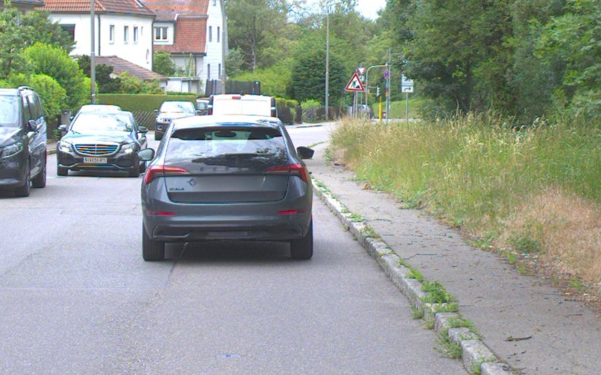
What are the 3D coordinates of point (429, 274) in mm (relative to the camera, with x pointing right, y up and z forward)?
(1193, -798, 17209)

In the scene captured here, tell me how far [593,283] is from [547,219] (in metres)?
3.84

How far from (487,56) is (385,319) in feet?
120

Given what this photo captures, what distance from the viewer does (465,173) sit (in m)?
26.0

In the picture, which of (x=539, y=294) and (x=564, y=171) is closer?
(x=539, y=294)

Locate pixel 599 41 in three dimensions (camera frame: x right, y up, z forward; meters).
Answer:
(5.74, 2.79, 35.78)

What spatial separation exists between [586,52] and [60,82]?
30687mm

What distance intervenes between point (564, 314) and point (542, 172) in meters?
9.65

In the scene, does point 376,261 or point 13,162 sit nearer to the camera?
point 376,261

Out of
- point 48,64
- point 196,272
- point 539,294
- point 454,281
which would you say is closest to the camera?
point 539,294

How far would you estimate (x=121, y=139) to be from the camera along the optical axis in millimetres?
40278

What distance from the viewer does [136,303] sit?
15.4 m

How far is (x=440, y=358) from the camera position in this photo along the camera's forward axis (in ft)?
40.8

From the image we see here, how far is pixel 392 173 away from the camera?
1503 inches

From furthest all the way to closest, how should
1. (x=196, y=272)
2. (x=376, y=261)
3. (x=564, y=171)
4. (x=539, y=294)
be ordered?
(x=564, y=171) > (x=376, y=261) > (x=196, y=272) > (x=539, y=294)

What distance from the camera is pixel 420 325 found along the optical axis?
46.6ft

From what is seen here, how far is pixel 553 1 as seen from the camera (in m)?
41.6

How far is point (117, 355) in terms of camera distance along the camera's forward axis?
12297mm

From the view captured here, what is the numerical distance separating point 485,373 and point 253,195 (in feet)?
22.8

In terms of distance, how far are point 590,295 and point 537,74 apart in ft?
95.6

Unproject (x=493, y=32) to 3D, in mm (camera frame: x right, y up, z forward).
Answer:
(4957, 3981, 48001)

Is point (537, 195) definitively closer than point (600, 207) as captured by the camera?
No

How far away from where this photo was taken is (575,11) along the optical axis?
125 feet
